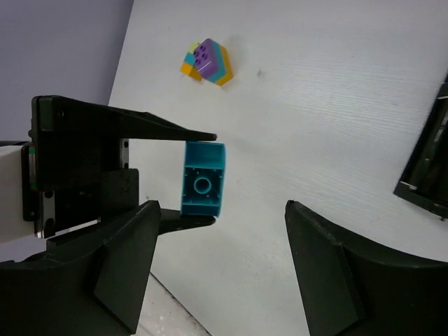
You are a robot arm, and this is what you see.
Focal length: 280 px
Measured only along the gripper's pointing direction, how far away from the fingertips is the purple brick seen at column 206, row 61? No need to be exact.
About 34 centimetres
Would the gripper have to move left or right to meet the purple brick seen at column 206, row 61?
Left
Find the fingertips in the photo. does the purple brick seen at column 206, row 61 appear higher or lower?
Higher
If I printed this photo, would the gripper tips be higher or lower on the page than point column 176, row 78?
Lower
